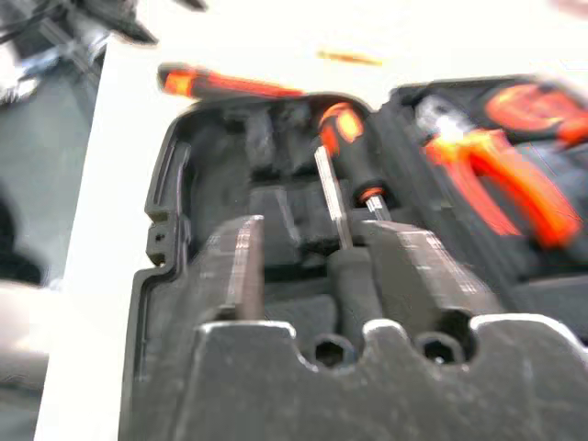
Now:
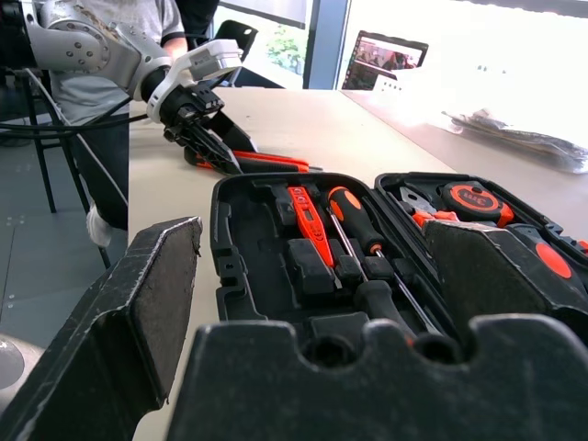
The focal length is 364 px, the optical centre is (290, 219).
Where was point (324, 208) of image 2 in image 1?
[313, 137]
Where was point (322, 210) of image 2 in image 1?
[310, 142]
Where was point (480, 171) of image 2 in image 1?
[556, 59]
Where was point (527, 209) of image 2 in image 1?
out of view
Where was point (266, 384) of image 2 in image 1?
on the gripper
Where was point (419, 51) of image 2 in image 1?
out of view
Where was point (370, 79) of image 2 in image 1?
out of view
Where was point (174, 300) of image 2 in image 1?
on the gripper
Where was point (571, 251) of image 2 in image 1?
out of view
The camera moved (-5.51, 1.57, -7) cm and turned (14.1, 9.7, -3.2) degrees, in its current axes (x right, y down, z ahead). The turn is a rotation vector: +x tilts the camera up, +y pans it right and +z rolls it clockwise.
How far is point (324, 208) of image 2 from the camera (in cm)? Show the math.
Same point in image 1: (313, 137)
Lens distortion: small
With the camera's turn undone = (313, 137) rotated by (-14.1, -9.7, 3.2) degrees = (253, 228)
Shift in x = 253 - 324 = -71 px
Pixels from centre = 253 - 290 = -37 px
Depth = (focal length * move right - pixels from centre * move ahead) / shift = (364 * (-5.51) - (-37) * (-7)) / (-71) = (-2005.64 - 259) / (-71) = -2264.64 / (-71) = 31.9 cm
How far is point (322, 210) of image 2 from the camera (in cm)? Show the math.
Same point in image 1: (310, 142)
Lens distortion: small
With the camera's turn undone = (310, 142) rotated by (-14.1, -9.7, 3.2) degrees = (250, 232)
Shift in x = 250 - 322 = -72 px
Pixels from centre = 250 - 290 = -40 px
Depth = (focal length * move right - pixels from centre * move ahead) / shift = (364 * (-5.51) - (-40) * (-7)) / (-72) = (-2005.64 - 280) / (-72) = -2285.64 / (-72) = 31.7 cm
